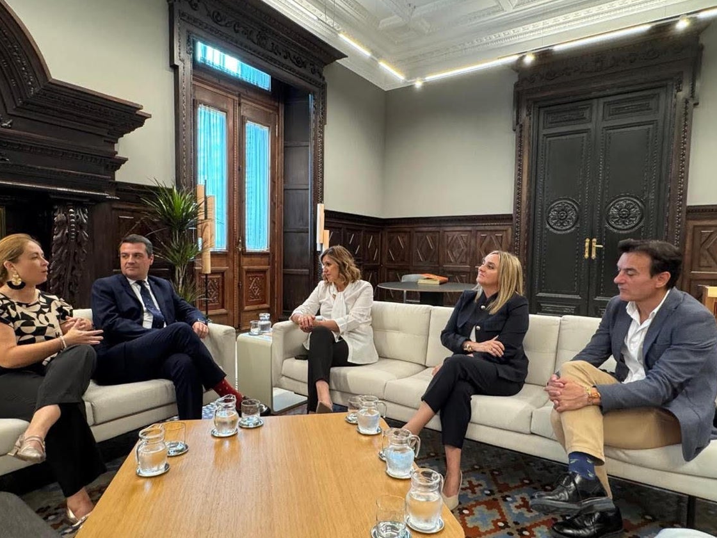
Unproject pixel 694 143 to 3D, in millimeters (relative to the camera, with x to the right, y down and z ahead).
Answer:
(3835, -1428, 4966)

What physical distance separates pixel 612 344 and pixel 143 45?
417 cm

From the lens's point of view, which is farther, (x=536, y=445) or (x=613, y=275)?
(x=613, y=275)

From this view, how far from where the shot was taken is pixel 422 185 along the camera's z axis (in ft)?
22.0

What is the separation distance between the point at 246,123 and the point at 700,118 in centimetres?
524

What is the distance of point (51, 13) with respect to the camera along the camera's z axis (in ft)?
10.2

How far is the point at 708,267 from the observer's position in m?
4.90

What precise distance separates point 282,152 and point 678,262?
4781 mm

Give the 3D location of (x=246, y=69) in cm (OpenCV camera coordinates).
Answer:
(-135, -238, 508)

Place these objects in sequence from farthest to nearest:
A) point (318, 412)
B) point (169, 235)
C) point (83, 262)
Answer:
1. point (169, 235)
2. point (83, 262)
3. point (318, 412)

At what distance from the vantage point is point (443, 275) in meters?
6.58

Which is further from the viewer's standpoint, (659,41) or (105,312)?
(659,41)

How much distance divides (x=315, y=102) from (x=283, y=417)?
4727 mm

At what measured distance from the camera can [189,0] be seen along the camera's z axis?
3945 mm

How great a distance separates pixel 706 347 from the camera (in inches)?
62.5

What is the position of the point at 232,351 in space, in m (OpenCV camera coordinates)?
(-0.79, 0.51, 2.65)

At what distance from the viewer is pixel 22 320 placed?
6.06 feet

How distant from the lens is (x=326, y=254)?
276 cm

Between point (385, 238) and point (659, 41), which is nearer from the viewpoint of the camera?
point (659, 41)

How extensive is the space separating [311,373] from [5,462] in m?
1.38

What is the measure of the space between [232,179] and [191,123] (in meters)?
0.98

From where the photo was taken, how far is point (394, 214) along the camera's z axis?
7.00 m

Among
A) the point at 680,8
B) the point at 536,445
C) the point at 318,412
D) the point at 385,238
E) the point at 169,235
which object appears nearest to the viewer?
the point at 536,445
